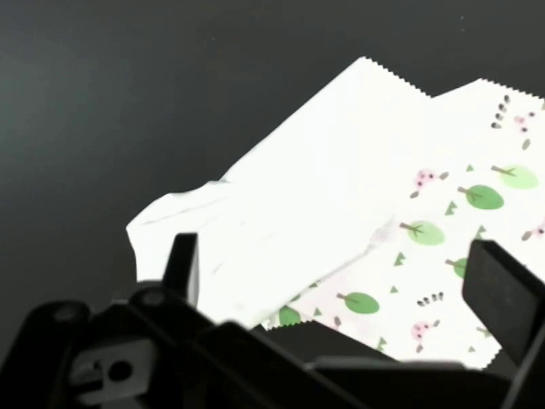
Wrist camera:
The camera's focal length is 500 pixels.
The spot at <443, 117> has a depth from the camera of 255 millimeters.
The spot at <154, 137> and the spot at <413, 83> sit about 137 millimeters from each other.
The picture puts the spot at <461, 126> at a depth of 255 millimeters.
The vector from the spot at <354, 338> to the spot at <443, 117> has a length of 130 millimeters.
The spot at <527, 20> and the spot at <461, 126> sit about 57 millimeters from each other.
